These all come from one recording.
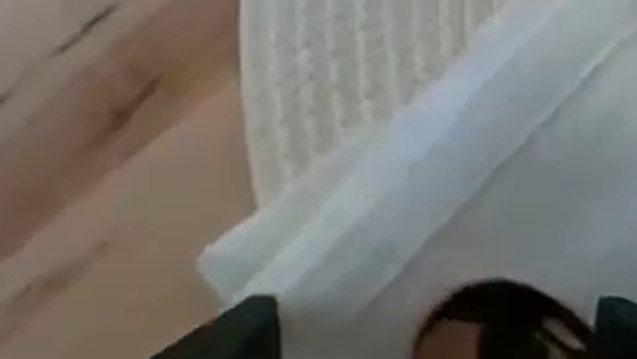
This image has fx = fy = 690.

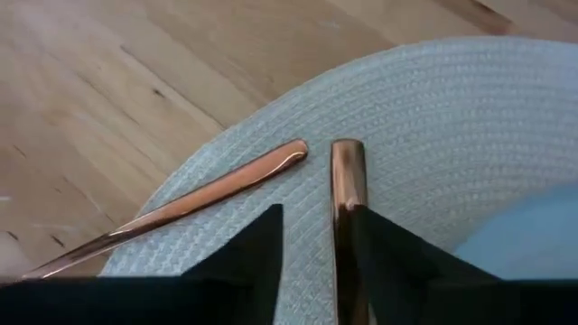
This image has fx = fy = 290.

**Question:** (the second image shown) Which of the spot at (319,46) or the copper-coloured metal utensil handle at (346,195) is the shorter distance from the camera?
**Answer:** The copper-coloured metal utensil handle at (346,195).

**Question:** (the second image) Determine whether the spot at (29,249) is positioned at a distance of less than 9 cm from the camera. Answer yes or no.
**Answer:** No

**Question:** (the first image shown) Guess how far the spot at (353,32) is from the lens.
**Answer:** Around 13.9 cm.

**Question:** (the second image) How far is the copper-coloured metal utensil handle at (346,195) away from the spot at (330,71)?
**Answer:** Somewhere around 6.1 cm.

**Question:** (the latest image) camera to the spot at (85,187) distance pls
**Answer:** The depth is 13.3 cm.

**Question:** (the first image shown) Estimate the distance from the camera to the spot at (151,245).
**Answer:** The camera is 13.0 cm from the spot at (151,245).

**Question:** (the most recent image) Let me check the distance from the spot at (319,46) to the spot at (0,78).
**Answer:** Approximately 16.4 cm.

